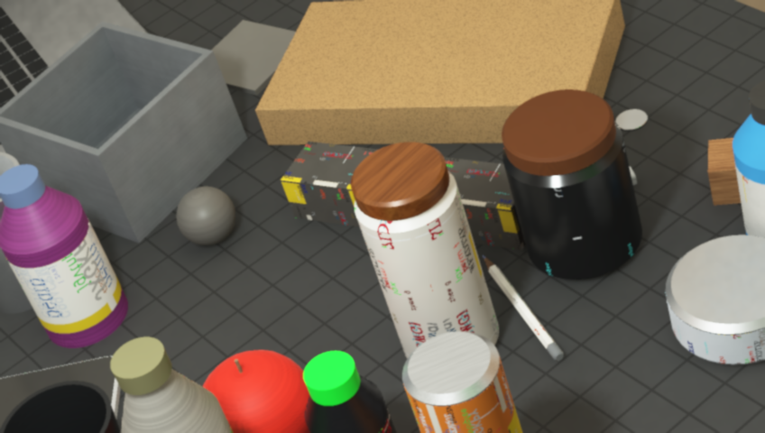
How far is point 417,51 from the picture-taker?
1296mm

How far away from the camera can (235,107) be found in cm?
131.1

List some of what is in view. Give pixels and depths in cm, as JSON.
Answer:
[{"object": "pencil", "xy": [524, 311], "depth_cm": 110.0}, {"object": "ball", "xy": [206, 216], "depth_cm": 121.4}]

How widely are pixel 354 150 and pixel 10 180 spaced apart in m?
0.245

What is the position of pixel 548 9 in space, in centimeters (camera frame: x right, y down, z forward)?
(12.6, -15.7, 129.4)

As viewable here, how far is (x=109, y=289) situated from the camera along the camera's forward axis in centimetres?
118.7

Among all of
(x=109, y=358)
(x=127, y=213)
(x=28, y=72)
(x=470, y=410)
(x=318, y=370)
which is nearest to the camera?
(x=470, y=410)

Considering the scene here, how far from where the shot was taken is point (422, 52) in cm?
129.4

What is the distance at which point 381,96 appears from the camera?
126.5 centimetres

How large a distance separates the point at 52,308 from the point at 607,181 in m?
0.392

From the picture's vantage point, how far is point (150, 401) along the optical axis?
35.64 inches

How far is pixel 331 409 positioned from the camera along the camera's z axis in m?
0.964

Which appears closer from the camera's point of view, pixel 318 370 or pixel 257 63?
pixel 318 370

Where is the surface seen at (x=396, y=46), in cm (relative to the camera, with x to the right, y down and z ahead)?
(1.1, -13.1, 130.9)

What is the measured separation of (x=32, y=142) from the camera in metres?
1.264

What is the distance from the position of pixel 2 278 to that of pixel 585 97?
17.20 inches

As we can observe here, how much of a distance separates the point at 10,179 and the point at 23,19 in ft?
1.416

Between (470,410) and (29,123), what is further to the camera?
(29,123)
